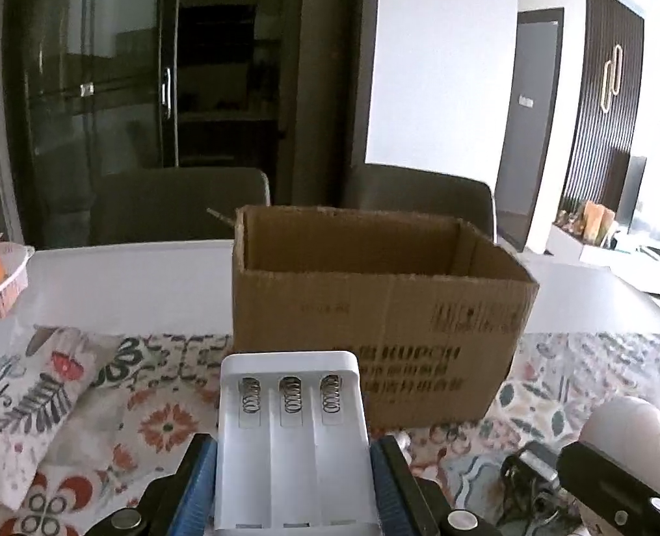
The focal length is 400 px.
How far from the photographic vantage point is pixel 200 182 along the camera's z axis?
0.728m

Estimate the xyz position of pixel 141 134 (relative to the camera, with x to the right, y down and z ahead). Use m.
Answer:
(-0.730, -0.570, 1.422)

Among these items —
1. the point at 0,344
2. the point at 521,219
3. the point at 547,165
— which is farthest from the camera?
the point at 521,219

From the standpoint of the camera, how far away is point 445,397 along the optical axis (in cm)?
31.0

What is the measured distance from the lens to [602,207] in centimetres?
225.7

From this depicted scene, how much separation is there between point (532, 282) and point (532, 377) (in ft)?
0.678

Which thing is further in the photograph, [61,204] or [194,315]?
[61,204]

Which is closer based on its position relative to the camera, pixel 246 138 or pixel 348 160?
pixel 348 160

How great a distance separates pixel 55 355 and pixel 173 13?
1.450 meters

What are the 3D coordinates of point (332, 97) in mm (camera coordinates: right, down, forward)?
(23, -728, 1593)

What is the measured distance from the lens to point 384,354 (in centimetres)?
28.1

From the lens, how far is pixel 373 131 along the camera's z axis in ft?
4.811

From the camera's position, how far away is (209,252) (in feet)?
2.114

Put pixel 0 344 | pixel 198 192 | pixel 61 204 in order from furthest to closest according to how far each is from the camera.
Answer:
1. pixel 61 204
2. pixel 198 192
3. pixel 0 344

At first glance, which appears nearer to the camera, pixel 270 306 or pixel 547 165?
pixel 270 306

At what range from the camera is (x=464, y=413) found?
0.323 metres

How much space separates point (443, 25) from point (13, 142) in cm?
179.5

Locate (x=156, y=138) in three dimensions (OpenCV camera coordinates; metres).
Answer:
(-0.671, -0.549, 1.442)

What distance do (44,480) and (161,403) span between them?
0.440 feet

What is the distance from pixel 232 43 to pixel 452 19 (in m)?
0.952

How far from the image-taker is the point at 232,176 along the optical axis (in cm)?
73.6

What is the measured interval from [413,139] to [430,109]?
0.143 metres

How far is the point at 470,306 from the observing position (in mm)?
270
